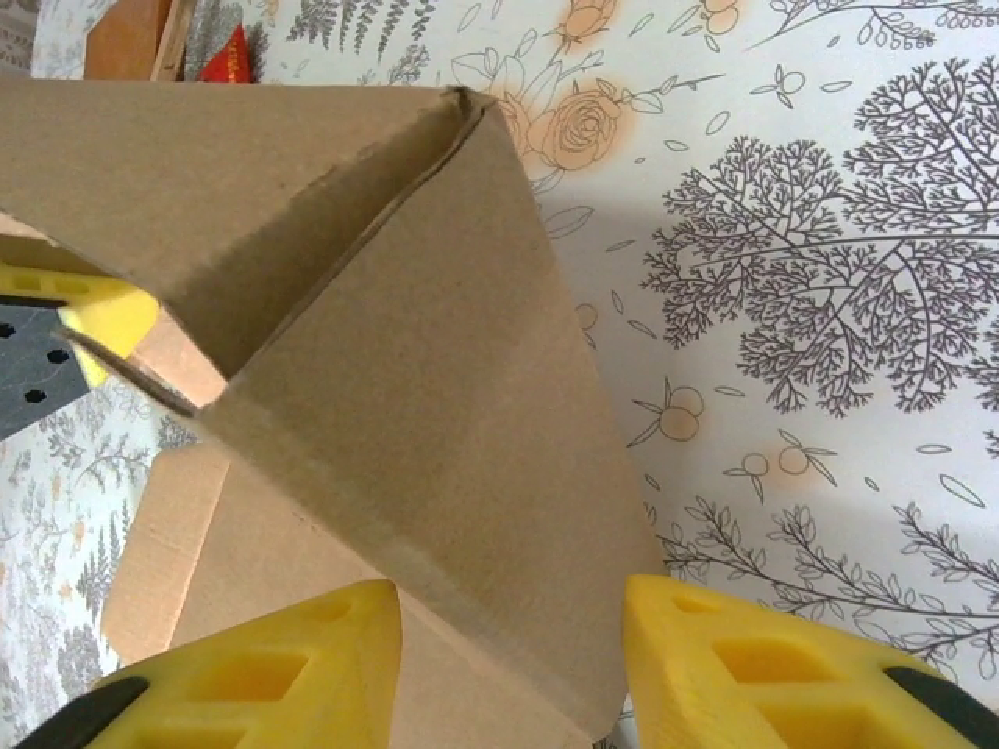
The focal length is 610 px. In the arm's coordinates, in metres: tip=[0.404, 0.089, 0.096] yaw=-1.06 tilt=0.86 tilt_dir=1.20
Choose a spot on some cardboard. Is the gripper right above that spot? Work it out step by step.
Cardboard: at (355, 261)
Going straight down, the gripper lands at: (698, 553)
Gap right in the picture ~ 0.012 m, ignoring height (the point only appears left of the landing spot because of the viewpoint)
Gap up in the picture ~ 0.040 m
Picture right, in the arm's axes = (cos(yaw), sin(yaw)) = (cos(-1.06), sin(-1.06)) = (0.489, -0.872)
Picture up, in the arm's axes = (-sin(yaw), cos(yaw)) = (0.872, 0.489)
Move = gap right * picture right + gap up * picture up = 0.012 * (0.489, -0.872) + 0.040 * (0.872, 0.489) = (0.041, 0.009) m
Goal = tip + move = (0.404, 0.089) + (0.041, 0.009) = (0.445, 0.098) m
Distance to move = sqrt(0.041**2 + 0.009**2) = 0.042 m
Lined up (within 0.02 m)? 0.042 >= 0.02, so no
